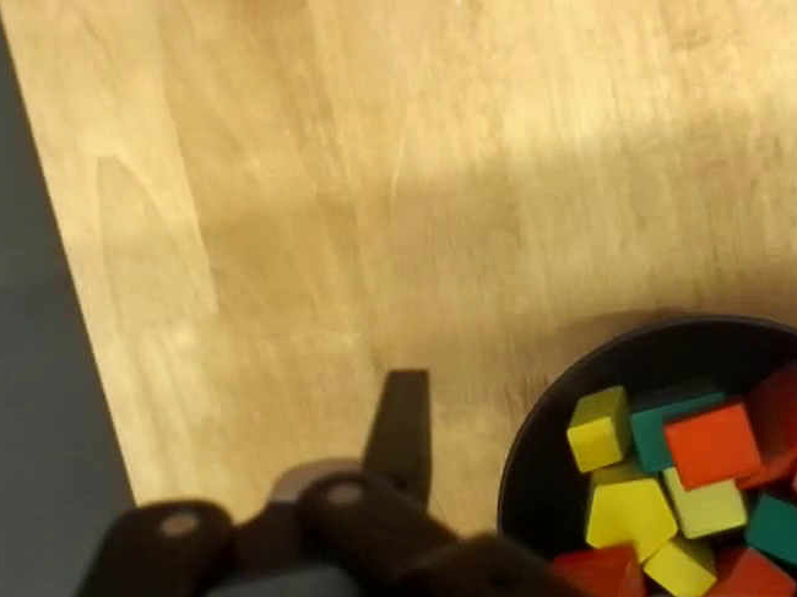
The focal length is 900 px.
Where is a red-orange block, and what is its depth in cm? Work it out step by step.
Pixel: (714, 448)
Edges: (674, 459), (753, 434)
Apparent size = sqrt((753 - 674)^2 + (459 - 434)^2) = 83 px
True size ≈ 3.2 cm
Depth = focal length * true size / apparent size = 900 * 3.2 / 83 = 34.7 cm
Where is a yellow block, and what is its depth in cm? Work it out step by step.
Pixel: (708, 505)
Edges: (672, 505), (738, 489)
Apparent size = sqrt((738 - 672)^2 + (505 - 489)^2) = 68 px
True size ≈ 2.9 cm
Depth = focal length * true size / apparent size = 900 * 2.9 / 68 = 38.4 cm
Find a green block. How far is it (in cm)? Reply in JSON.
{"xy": [785, 533], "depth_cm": 37.7}
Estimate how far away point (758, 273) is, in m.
0.399
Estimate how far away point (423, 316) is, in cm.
42.1
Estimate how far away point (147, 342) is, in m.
0.441
